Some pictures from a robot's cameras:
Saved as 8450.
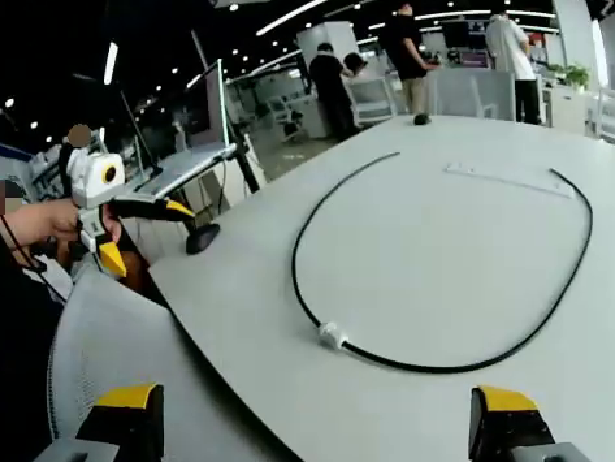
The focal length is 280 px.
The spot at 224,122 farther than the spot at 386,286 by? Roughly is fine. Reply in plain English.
Around 32 centimeters, I think.
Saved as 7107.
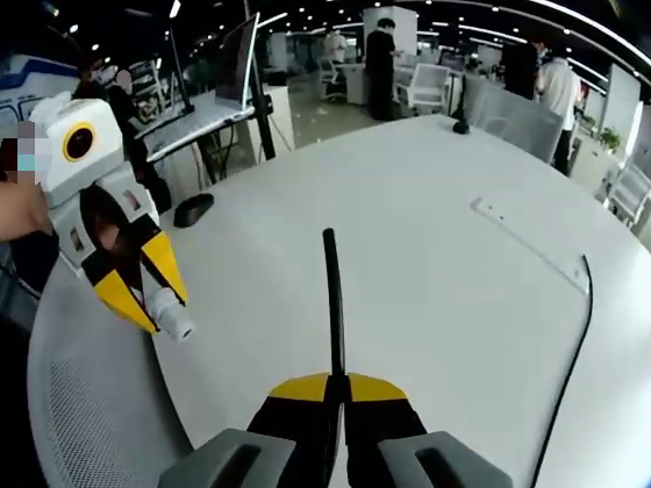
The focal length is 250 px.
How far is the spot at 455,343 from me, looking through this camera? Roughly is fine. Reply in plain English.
It's 24 centimeters away.
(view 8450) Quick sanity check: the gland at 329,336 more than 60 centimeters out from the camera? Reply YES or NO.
NO.
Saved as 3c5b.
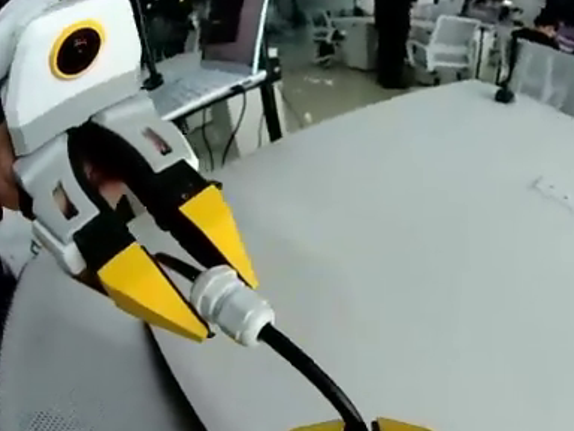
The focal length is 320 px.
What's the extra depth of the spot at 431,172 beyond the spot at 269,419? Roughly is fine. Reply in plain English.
The gap is 24 centimeters.
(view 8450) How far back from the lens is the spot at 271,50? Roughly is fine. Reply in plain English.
It's 468 centimeters away.
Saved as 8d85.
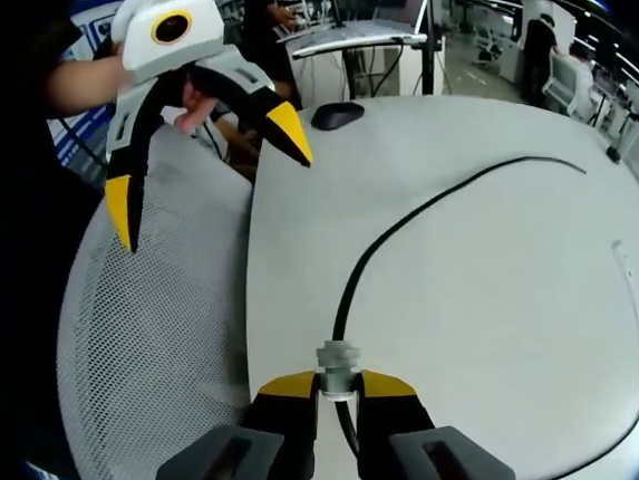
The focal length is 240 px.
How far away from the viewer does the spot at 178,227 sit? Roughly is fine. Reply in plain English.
24 centimeters or so.
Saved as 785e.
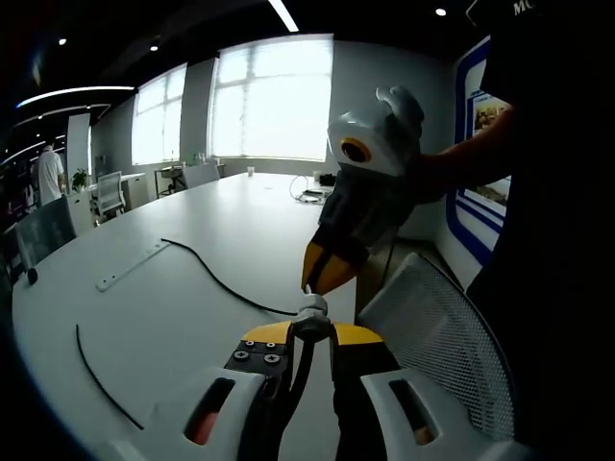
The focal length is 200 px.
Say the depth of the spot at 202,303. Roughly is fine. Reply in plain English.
Approximately 35 centimeters.
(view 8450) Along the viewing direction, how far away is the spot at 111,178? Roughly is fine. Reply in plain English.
I'd estimate 29 centimeters.
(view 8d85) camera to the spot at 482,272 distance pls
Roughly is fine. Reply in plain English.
Somewhere near 20 centimeters.
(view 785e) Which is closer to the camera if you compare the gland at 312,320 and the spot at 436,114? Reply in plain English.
The gland at 312,320, I think.
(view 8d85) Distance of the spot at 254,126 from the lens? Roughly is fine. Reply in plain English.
16 centimeters.
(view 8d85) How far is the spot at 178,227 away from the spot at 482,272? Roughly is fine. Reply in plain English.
approx 33 centimeters
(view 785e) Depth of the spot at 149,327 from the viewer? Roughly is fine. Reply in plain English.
About 26 centimeters from the camera.
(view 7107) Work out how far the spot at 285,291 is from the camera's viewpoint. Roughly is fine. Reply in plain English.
Around 31 centimeters.
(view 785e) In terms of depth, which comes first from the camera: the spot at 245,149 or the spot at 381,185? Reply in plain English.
I'd say the spot at 381,185.
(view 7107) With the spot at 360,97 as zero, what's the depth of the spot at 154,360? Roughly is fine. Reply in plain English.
Approximately -316 centimeters.
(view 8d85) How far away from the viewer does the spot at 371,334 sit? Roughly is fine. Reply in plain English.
About 19 centimeters.
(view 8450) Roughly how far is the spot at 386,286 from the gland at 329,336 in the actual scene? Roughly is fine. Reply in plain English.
It comes to 10 centimeters.
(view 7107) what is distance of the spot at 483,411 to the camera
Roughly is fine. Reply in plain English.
Its depth is about 18 centimeters.
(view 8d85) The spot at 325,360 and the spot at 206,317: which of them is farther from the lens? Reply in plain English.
That's the spot at 206,317.
